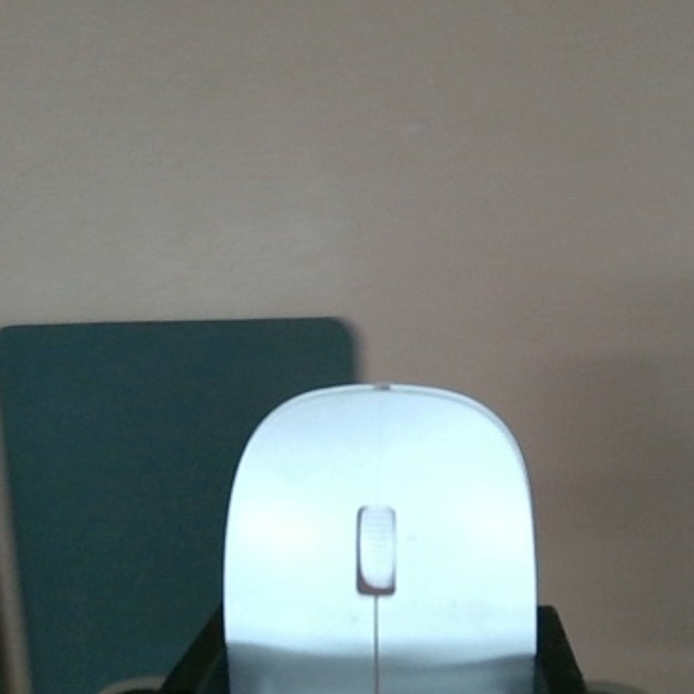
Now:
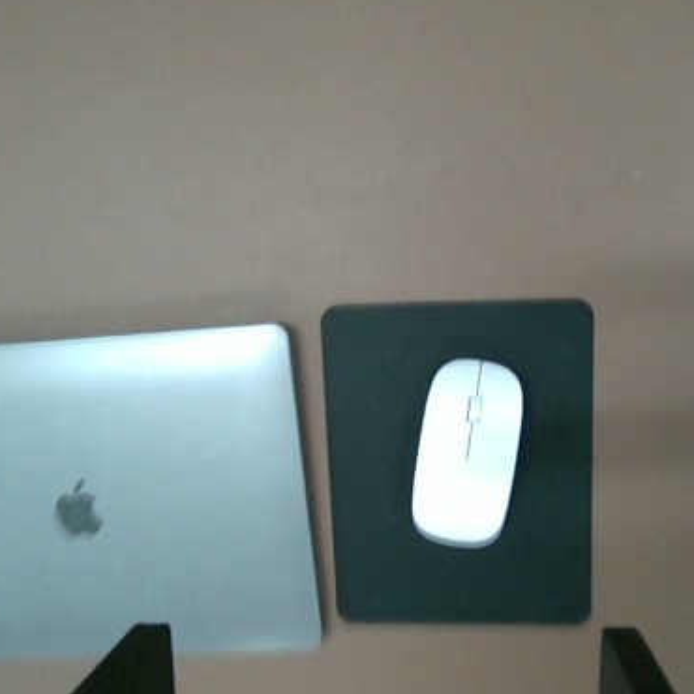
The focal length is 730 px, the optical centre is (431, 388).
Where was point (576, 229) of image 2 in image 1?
[331, 214]
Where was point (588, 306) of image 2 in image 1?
[351, 328]
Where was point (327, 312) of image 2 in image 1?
[0, 330]
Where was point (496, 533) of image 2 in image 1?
hidden
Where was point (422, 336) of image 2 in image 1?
[127, 368]
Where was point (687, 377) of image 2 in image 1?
hidden
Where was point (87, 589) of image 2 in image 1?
out of view
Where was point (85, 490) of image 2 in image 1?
out of view
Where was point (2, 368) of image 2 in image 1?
out of view
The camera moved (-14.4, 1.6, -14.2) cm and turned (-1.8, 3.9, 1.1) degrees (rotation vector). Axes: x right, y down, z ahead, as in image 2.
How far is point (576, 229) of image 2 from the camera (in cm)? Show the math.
In image 1: (331, 214)
Lens distortion: small
Corrected for the turn = (331, 214) rotated by (1.8, -3.9, -1.1) degrees = (275, 190)
Parallax in x = 275 - 576 = -301 px
Pixels from centre = 275 - 431 = -156 px
Depth = (focal length * move right - pixels from centre * move ahead) / parallax = (730 * (-14.4) - (-156) * (-14.2)) / (-301) = (-10512 - 2215.2) / (-301) = -12727.2 / (-301) = 42.3 cm
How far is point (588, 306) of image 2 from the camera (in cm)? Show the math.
In image 1: (351, 328)
Lens distortion: small
Corrected for the turn = (351, 328) rotated by (1.8, -3.9, -1.1) degrees = (299, 306)
Parallax in x = 299 - 588 = -289 px
Pixels from centre = 299 - 431 = -132 px
Depth = (focal length * move right - pixels from centre * move ahead) / parallax = (730 * (-14.4) - (-132) * (-14.2)) / (-289) = (-10512 - 1874.4) / (-289) = -12386.4 / (-289) = 42.9 cm
